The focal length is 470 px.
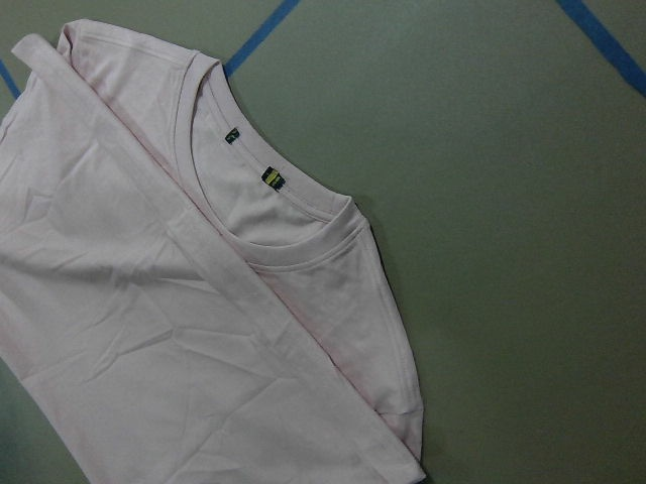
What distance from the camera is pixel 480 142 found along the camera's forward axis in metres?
0.30

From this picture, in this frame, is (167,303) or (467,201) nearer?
(467,201)

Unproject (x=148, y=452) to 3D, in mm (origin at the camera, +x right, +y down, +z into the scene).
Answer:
(-156, 189, 415)

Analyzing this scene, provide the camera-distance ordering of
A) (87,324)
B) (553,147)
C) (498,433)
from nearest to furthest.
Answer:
(553,147)
(498,433)
(87,324)

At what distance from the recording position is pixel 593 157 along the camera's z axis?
0.896 feet

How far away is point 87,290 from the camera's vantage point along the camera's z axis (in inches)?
17.15

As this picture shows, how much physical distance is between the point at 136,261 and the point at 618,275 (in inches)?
14.32

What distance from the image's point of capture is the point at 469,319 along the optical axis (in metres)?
0.31

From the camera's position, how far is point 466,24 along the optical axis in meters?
0.29

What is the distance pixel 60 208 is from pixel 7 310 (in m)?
0.13

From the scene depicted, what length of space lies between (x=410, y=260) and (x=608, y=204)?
0.12 meters

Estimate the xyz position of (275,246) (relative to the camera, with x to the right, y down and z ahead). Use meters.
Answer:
(-0.038, 0.005, 0.358)

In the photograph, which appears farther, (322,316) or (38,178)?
(38,178)

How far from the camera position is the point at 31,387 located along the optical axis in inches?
18.61

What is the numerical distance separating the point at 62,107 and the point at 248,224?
22.8 cm

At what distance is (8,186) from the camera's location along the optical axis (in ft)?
1.53

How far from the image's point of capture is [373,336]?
1.088 ft

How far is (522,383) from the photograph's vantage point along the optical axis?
11.64 inches

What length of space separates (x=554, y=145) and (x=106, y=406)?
0.43m

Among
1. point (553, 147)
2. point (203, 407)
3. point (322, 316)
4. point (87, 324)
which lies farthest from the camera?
point (87, 324)

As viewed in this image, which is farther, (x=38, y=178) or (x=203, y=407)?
(x=38, y=178)

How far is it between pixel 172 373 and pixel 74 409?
0.13 metres

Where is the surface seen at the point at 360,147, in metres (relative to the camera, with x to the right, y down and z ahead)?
(0.026, -0.065, 0.327)
